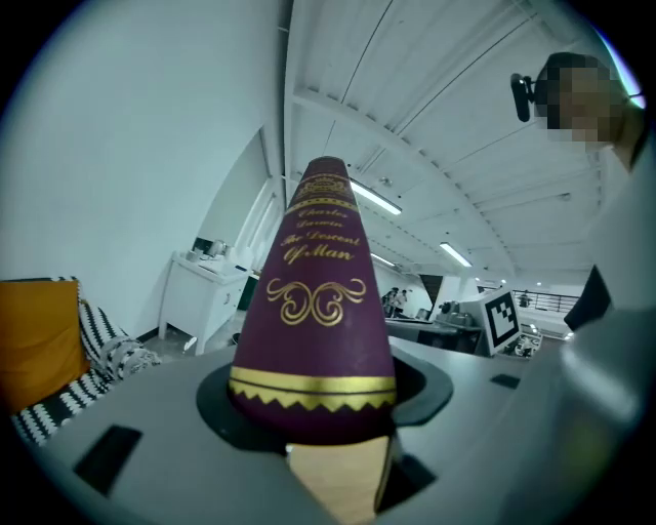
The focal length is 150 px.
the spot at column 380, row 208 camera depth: 10.3 ft.
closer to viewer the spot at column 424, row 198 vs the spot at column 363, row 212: The spot at column 424, row 198.
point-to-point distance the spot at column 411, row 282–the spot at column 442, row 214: 11.8 ft.
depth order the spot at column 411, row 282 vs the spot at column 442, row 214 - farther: The spot at column 411, row 282.
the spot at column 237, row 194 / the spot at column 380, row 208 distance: 9.1 ft.
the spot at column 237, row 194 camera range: 6.5 ft.
